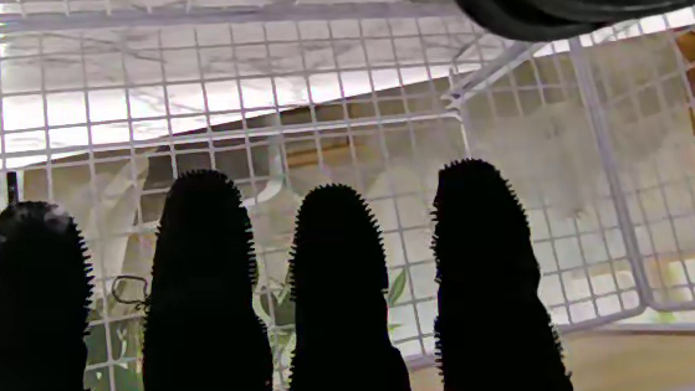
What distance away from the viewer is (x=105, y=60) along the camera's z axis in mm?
344

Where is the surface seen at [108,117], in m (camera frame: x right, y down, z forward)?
(-0.147, -0.049, 0.421)

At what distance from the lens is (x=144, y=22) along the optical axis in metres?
0.293

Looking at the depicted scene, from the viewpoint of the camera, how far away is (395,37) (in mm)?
375

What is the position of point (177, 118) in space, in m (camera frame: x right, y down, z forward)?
(-0.113, -0.052, 0.454)

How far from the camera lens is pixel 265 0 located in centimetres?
30.2

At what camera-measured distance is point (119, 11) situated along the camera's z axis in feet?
0.943

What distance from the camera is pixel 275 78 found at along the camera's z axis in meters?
0.412

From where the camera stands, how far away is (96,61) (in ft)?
1.122

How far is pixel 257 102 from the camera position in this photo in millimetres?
448

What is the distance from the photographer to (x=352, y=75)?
429 mm
